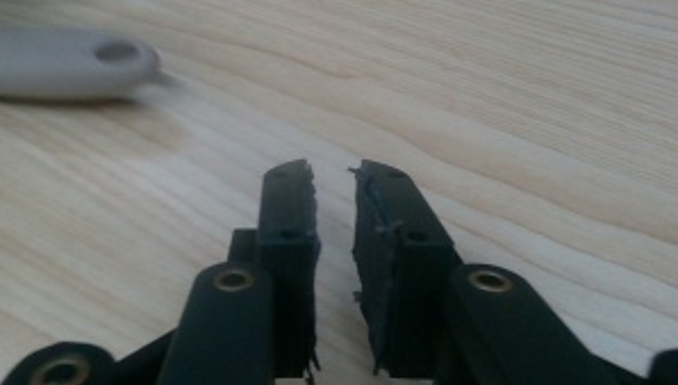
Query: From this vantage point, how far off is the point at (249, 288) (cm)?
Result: 7.0 cm
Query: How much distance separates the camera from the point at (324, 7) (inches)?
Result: 7.6 in
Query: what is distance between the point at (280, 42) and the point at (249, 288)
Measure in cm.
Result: 13.2 cm
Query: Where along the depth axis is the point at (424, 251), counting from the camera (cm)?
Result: 7.7 cm
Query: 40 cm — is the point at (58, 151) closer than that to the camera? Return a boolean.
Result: true
